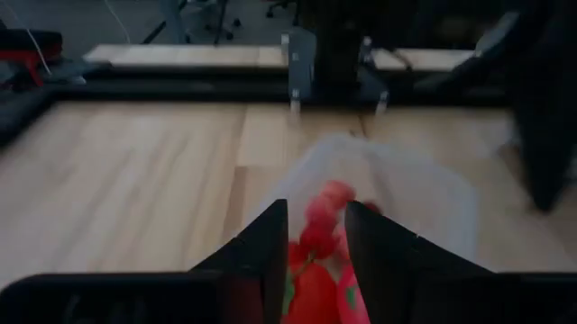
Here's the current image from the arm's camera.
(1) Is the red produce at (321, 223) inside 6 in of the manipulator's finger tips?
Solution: yep
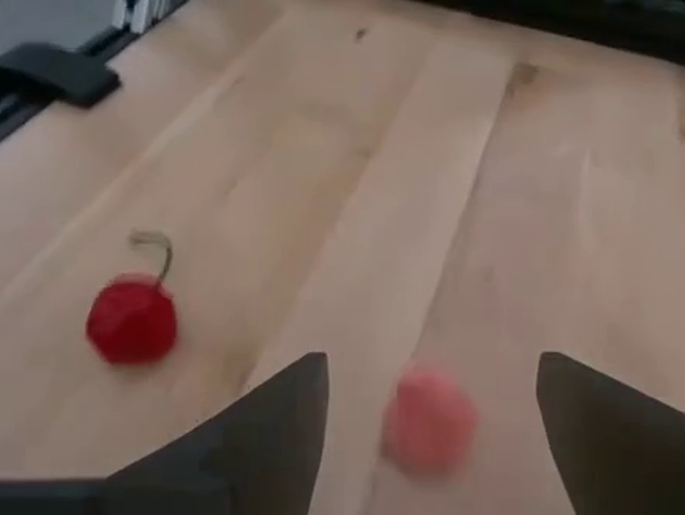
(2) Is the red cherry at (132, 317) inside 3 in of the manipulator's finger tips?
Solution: nope
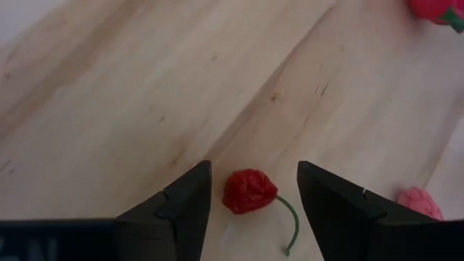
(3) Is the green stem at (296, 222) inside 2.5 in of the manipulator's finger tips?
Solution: yep
